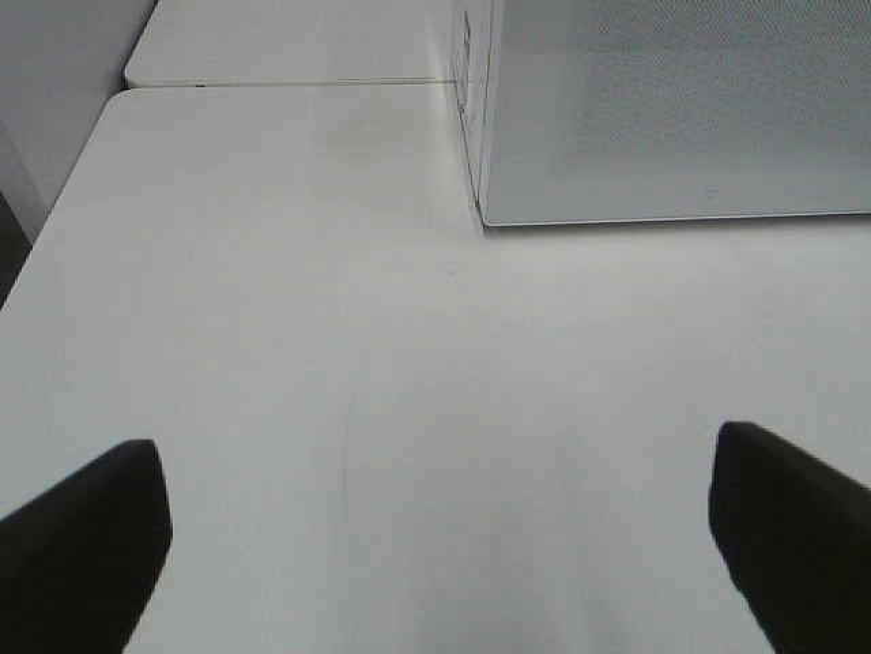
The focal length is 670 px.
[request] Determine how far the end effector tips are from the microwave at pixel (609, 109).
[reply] 40.1 centimetres away.
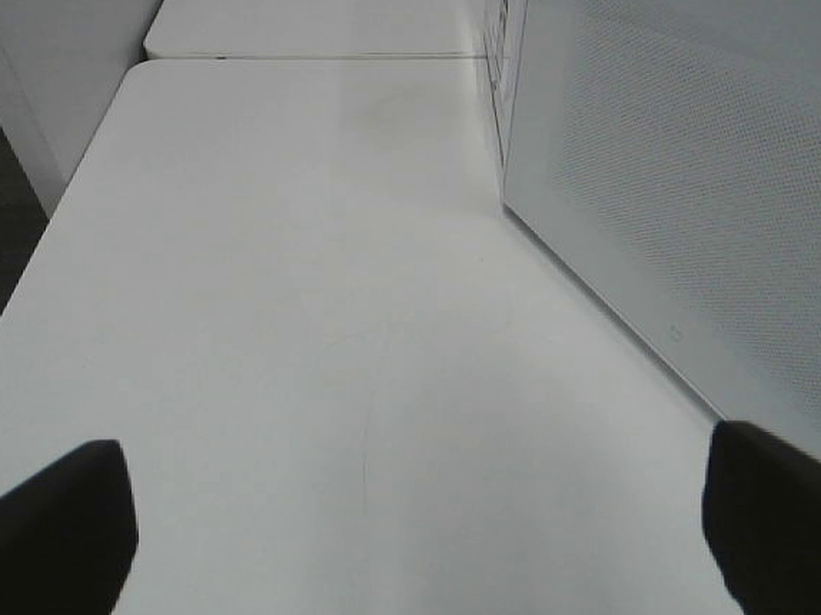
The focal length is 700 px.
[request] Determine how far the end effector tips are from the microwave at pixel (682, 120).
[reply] 29.3 centimetres away.
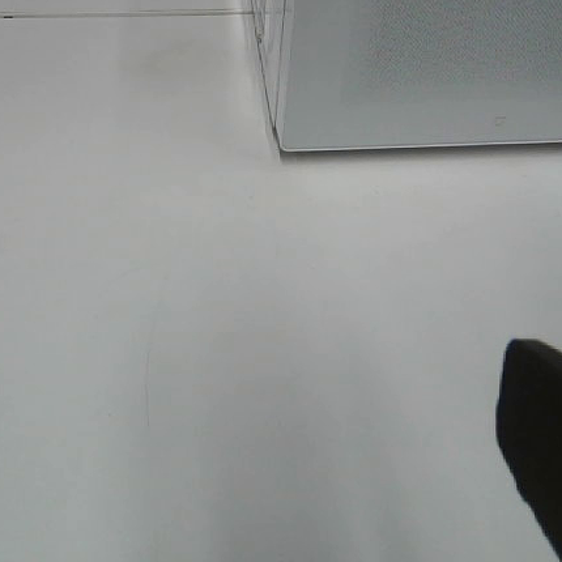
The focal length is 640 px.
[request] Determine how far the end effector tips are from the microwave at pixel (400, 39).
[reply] 39.9 centimetres away.
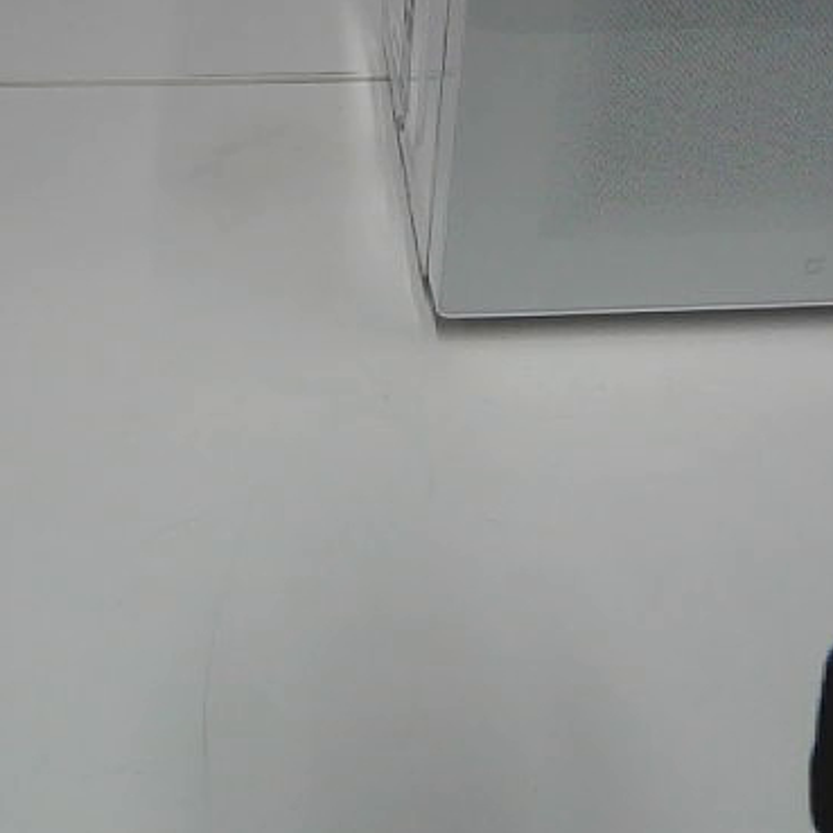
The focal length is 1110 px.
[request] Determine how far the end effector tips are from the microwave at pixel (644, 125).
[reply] 40.2 centimetres away.
